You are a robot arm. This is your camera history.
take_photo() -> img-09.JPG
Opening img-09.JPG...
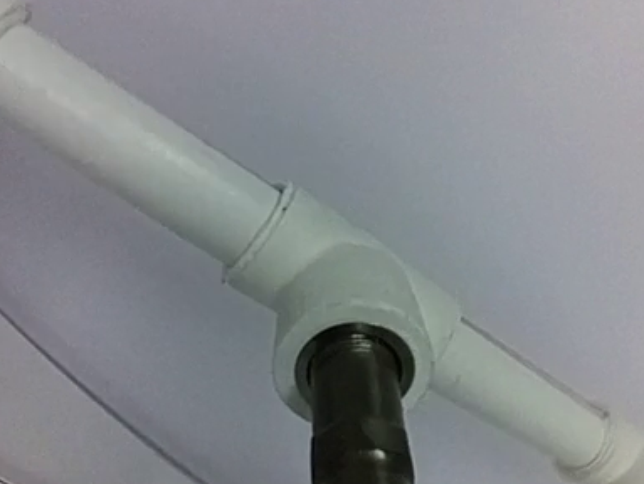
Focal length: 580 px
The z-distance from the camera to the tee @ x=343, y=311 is 12 cm.
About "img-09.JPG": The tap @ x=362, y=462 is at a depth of 9 cm.
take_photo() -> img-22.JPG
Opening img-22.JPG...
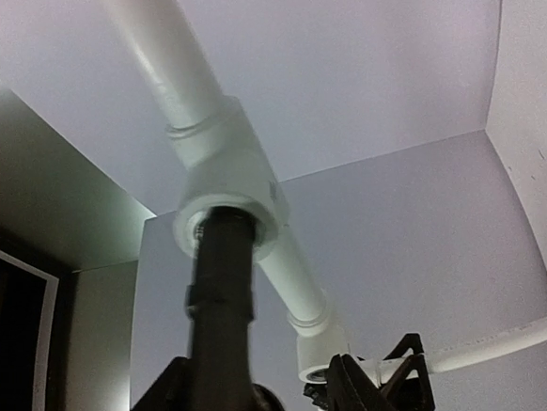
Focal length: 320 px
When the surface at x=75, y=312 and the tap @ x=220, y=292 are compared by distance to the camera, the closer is the tap @ x=220, y=292.
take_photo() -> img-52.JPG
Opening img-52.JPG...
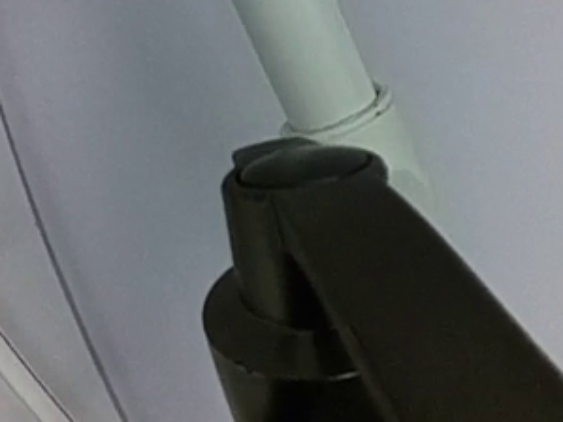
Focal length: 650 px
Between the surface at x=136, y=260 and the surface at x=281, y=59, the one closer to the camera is the surface at x=281, y=59.
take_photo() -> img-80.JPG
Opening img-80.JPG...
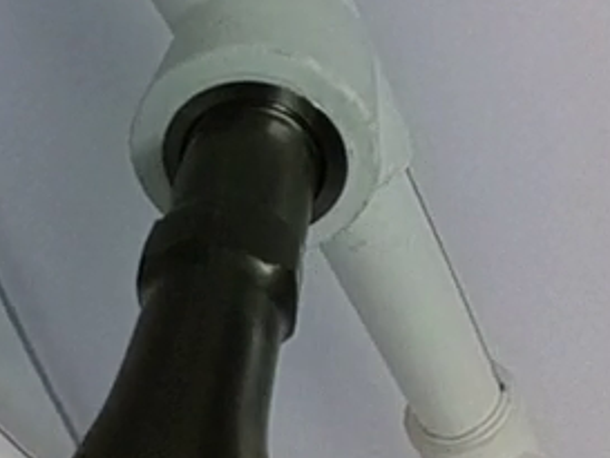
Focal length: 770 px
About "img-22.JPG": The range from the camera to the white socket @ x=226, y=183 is 11 cm.
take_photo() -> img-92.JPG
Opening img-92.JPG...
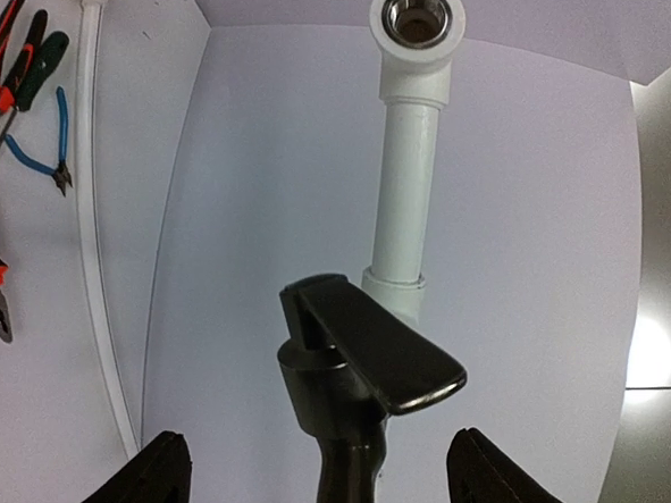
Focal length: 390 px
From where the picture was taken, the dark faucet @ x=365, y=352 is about 8 cm away.
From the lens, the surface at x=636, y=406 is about 60 cm away.
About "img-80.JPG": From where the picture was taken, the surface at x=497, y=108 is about 56 cm away.
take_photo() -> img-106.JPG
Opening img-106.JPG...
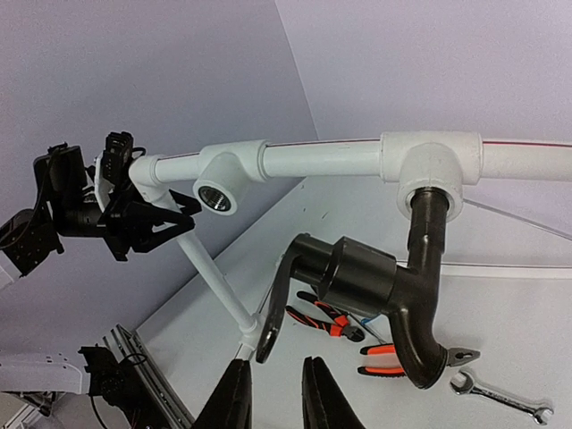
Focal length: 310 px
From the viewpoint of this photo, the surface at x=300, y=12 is 62 cm away.
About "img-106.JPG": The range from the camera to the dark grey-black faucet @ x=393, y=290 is 11 cm.
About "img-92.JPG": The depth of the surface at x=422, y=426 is 61 cm.
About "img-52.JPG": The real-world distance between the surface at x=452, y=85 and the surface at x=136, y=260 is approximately 35 cm.
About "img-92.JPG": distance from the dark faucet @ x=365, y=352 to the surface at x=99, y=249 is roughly 51 cm
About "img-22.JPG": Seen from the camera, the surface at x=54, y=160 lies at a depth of 77 cm.
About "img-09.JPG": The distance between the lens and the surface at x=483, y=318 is 55 cm.
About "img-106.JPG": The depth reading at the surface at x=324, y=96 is 76 cm.
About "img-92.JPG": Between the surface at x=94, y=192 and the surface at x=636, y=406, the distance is 104 cm.
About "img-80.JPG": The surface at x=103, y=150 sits 61 cm from the camera.
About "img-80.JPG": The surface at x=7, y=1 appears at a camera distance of 58 cm.
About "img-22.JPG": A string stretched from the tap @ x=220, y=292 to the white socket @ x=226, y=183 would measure 4 cm.
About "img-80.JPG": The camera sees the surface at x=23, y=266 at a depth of 65 cm.
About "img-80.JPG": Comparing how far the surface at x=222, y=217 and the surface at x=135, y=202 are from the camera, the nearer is the surface at x=222, y=217.
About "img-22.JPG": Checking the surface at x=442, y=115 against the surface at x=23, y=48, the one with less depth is the surface at x=23, y=48.
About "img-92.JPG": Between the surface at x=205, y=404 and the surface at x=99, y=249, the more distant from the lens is the surface at x=205, y=404.
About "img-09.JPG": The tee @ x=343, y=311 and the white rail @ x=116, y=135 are 8 cm apart.
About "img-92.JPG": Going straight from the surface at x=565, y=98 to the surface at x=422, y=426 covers 68 cm.
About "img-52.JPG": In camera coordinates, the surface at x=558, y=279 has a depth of 56 cm.
